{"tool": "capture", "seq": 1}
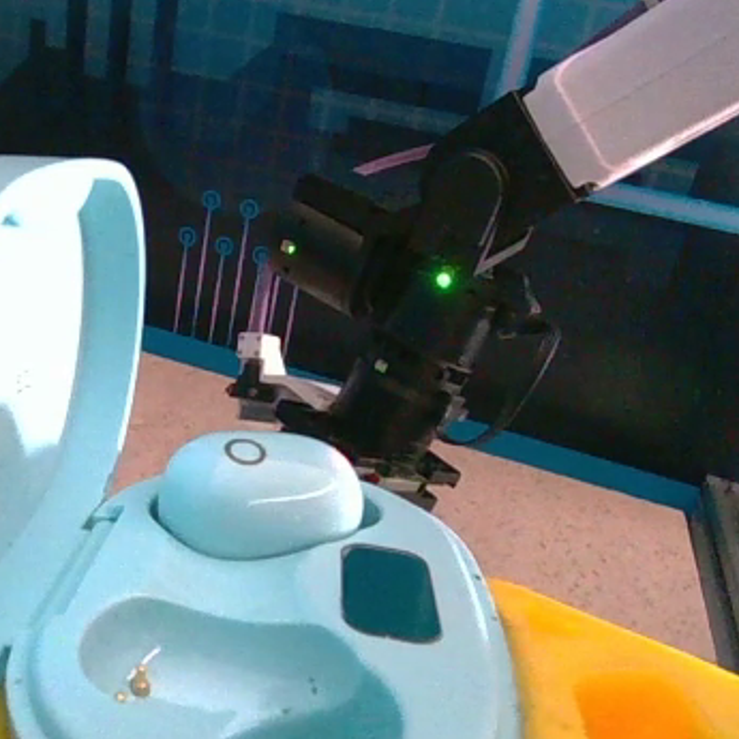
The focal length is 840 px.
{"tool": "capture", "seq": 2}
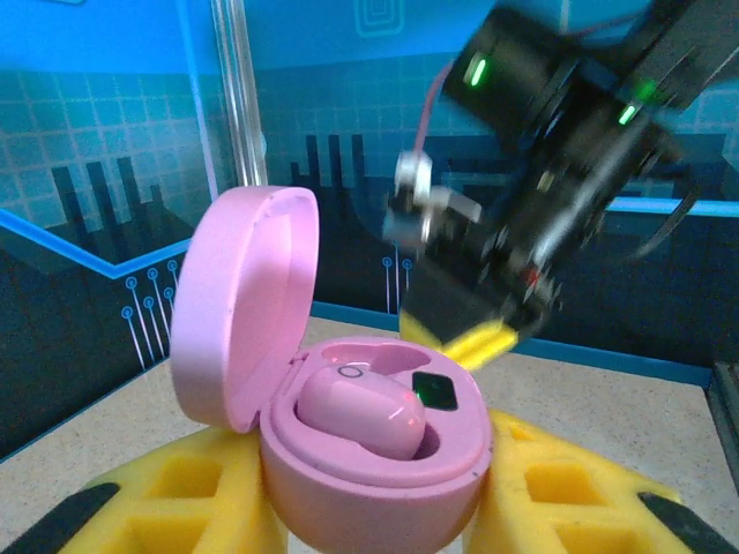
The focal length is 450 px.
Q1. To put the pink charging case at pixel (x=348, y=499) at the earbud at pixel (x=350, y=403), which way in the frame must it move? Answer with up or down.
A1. Up.

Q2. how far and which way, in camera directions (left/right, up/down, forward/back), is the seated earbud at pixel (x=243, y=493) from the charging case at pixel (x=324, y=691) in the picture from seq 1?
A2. Left 0.8 centimetres, up 1.4 centimetres, forward 1.6 centimetres.

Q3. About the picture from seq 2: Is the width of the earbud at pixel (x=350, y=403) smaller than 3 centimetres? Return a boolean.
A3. True

